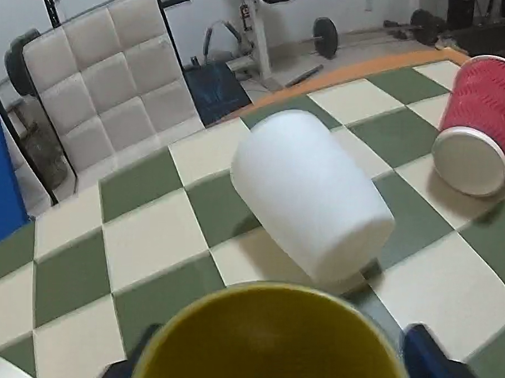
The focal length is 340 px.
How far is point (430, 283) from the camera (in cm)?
20.6
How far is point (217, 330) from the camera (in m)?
0.096
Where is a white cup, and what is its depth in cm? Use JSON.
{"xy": [312, 202], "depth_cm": 17.9}
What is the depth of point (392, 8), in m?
2.227
